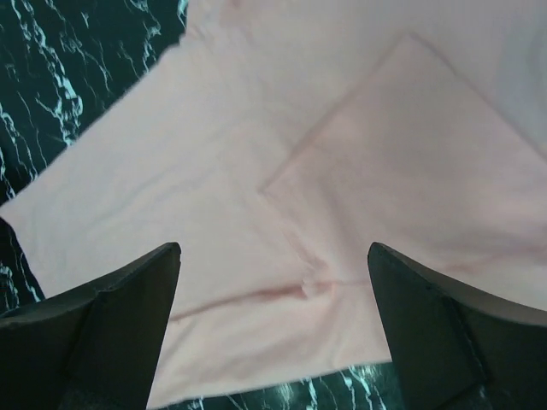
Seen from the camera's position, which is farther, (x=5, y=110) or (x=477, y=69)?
(x=5, y=110)

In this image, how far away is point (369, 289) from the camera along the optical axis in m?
0.28

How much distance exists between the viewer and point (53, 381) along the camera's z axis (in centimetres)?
6.7

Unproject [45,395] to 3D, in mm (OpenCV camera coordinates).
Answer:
(-47, 38, 67)

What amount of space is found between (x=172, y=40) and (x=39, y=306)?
12.03 inches

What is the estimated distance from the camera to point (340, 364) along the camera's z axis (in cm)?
30.4

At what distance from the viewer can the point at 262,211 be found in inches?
11.98

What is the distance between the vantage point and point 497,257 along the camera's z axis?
0.24m

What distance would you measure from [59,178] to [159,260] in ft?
1.28

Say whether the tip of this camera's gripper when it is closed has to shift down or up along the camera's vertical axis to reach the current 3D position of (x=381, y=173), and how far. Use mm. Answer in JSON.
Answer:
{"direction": "up", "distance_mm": 46}

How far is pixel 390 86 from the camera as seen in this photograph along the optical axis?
0.24 meters

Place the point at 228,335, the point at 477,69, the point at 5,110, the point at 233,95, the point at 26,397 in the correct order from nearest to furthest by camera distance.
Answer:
the point at 26,397 < the point at 477,69 < the point at 233,95 < the point at 228,335 < the point at 5,110

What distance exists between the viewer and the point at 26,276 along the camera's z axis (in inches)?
19.81

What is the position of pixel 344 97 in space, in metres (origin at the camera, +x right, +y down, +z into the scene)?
(0.051, -0.084, 0.254)

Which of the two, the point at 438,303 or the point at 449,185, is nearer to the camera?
the point at 438,303

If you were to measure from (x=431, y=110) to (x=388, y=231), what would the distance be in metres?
0.09

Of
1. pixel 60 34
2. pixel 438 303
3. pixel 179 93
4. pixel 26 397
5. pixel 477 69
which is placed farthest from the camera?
pixel 60 34

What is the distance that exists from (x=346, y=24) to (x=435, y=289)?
22.5cm

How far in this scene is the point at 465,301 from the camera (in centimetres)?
8.3

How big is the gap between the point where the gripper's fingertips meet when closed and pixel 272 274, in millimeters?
168

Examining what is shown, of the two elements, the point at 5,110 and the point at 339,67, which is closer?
the point at 339,67

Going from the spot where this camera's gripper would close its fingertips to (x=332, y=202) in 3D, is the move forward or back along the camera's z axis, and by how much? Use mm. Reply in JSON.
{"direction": "forward", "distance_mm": 125}

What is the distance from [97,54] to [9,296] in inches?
16.77

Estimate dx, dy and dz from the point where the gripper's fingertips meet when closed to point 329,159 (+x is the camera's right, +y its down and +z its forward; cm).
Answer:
(4.4, -5.9, 11.9)

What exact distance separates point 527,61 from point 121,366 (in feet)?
0.88

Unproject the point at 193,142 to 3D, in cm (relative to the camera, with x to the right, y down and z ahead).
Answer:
(-8.2, -6.5, 32.8)

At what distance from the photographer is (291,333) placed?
1.043 feet
